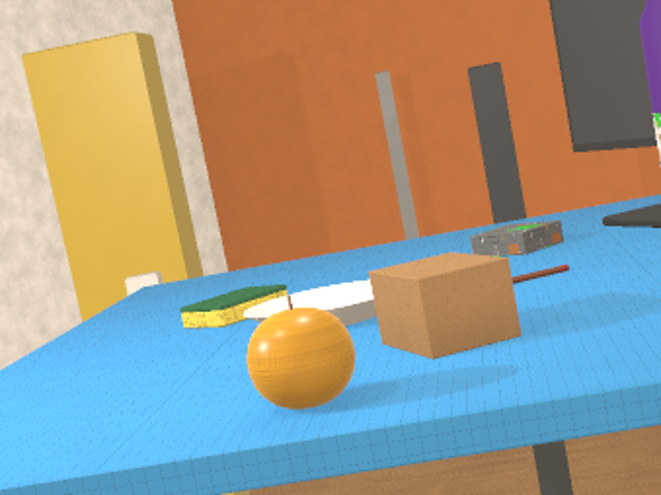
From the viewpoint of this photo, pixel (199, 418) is 938 millimetres away.
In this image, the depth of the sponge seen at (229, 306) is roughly 1388 millimetres.
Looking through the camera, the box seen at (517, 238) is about 1500 millimetres away.
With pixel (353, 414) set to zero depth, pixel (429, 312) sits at 129 millimetres.
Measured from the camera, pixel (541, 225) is 1529 millimetres away.
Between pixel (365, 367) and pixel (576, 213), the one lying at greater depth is pixel (576, 213).
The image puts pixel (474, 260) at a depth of 1024 millimetres.
